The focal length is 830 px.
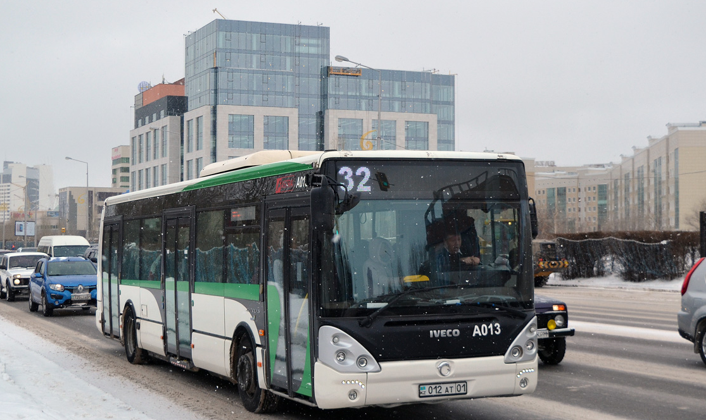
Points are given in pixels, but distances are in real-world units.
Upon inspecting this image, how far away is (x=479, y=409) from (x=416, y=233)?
2.70 m

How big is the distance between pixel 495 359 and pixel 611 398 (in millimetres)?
2712

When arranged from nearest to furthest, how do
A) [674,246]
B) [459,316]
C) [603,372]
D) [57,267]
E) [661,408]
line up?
[459,316] → [661,408] → [603,372] → [57,267] → [674,246]

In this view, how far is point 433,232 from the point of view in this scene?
779cm

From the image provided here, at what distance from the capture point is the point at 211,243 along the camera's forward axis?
10.4m

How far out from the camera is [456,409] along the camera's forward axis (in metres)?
9.36

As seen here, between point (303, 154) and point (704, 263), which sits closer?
point (303, 154)

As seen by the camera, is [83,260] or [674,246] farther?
[674,246]

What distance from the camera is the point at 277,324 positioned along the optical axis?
848 cm

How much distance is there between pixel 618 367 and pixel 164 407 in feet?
21.9

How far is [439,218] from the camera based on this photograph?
787cm

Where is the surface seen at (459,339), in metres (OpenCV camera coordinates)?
(0.99, 1.21, 7.70)

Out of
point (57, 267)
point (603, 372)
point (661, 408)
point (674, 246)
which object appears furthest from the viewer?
point (674, 246)

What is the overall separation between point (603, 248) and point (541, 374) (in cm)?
2680

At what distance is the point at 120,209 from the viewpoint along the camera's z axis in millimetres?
14611

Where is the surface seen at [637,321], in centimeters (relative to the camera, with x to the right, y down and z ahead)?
(667, 262, 1948)

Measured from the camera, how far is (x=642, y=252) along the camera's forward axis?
35255 mm

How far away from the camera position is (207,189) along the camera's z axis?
35.3 feet

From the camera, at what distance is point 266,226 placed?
8918mm

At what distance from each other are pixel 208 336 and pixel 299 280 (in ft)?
9.33

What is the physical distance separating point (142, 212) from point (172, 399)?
13.3ft

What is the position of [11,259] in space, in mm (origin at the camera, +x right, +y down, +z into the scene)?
(-13302, 1937, 32292)

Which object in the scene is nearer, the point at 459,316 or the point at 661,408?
the point at 459,316
